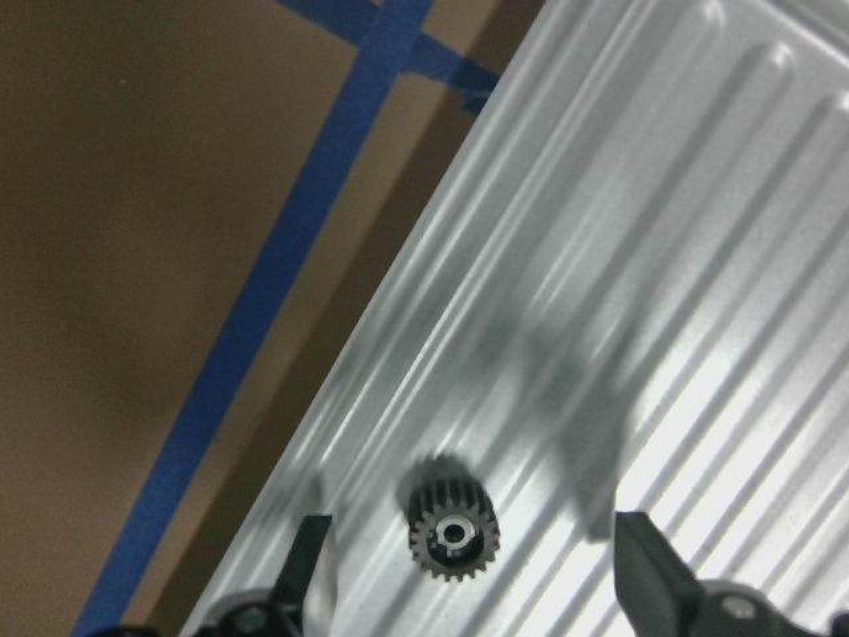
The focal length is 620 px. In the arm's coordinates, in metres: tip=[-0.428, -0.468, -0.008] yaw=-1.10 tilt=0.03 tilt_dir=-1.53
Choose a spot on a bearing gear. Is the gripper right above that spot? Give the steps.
Bearing gear: at (455, 534)
Where the gripper would land: (472, 542)
Offset right in the image ≈ -0.005 m
Offset up in the image ≈ 0.008 m
Image right, in the arm's axes = (cos(yaw), sin(yaw)) = (cos(-1.10), sin(-1.10)) = (0.454, -0.891)
Image up, in the arm's axes = (-sin(yaw), cos(yaw)) = (0.891, 0.454)
Move = offset right × image right + offset up × image up = -0.005 × (0.454, -0.891) + 0.008 × (0.891, 0.454) = (0.005, 0.008) m
Goal = tip + move = (-0.428, -0.468) + (0.005, 0.008) = (-0.423, -0.460) m
Distance to move = √(0.005² + 0.008²) = 0.009 m
Lined up (within 0.02 m)? 0.009 < 0.02, so yes
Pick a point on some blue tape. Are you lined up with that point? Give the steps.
Blue tape: at (390, 36)
Where the gripper would land: (472, 542)
Offset right in the image ≈ -0.016 m
Offset up in the image ≈ 0.123 m
Image right, in the arm's axes = (cos(yaw), sin(yaw)) = (cos(-1.10), sin(-1.10)) = (0.454, -0.891)
Image up, in the arm's axes = (-sin(yaw), cos(yaw)) = (0.891, 0.454)
Move = offset right × image right + offset up × image up = -0.016 × (0.454, -0.891) + 0.123 × (0.891, 0.454) = (0.102, 0.070) m
Goal = tip + move = (-0.428, -0.468) + (0.102, 0.070) = (-0.326, -0.398) m
Distance to move = √(0.102² + 0.070²) = 0.124 m
Lined up (within 0.02 m)? 0.124 ≥ 0.02, so no
